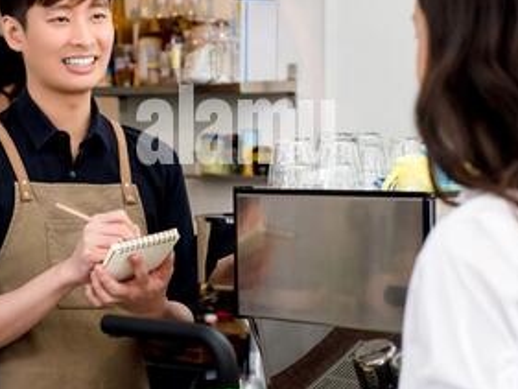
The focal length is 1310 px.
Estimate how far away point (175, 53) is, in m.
4.715
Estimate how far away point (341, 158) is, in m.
2.242
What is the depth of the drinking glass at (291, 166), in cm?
225.2
